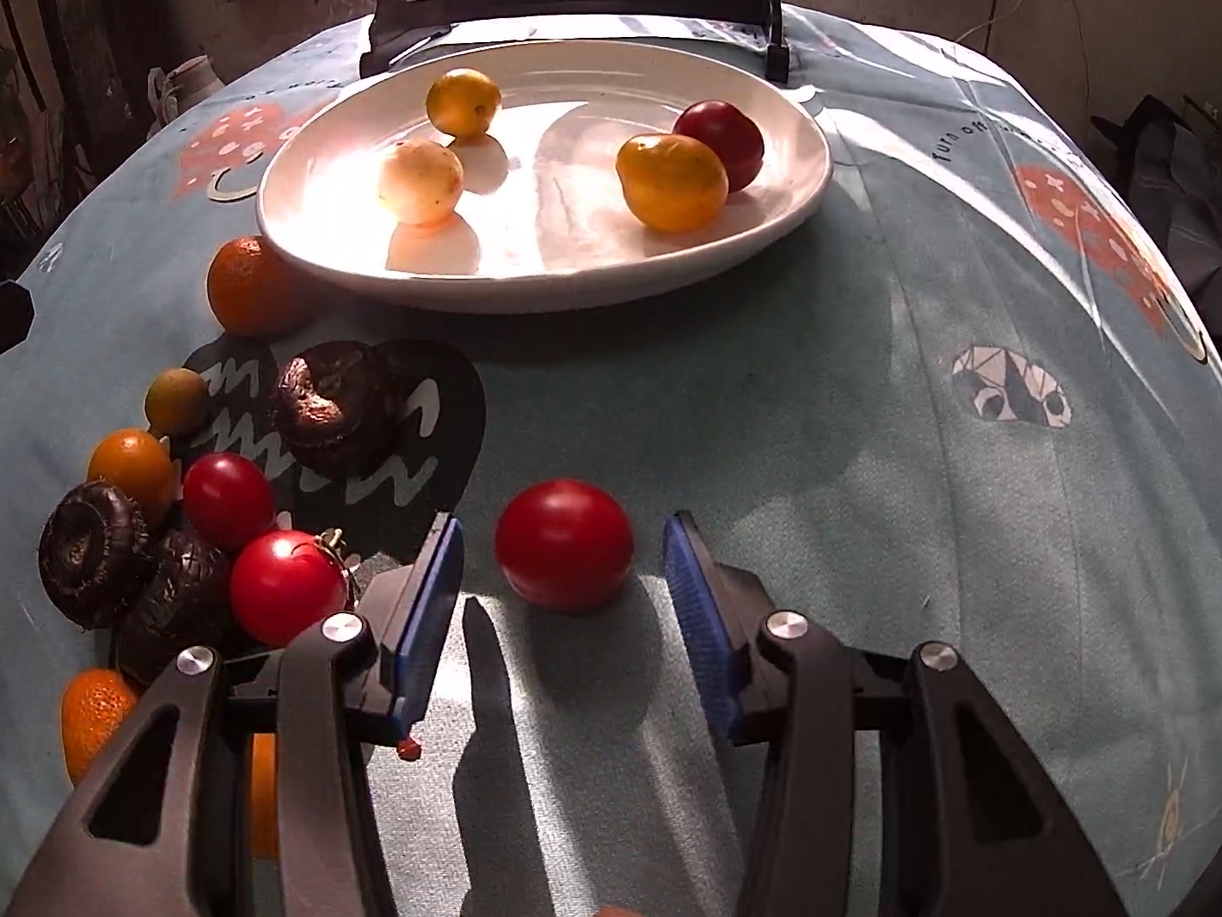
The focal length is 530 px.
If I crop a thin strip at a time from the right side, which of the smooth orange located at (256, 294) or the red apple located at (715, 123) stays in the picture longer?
The smooth orange
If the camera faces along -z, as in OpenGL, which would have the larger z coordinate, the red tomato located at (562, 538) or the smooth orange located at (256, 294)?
The red tomato
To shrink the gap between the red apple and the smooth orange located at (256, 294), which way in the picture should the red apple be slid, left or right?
Left
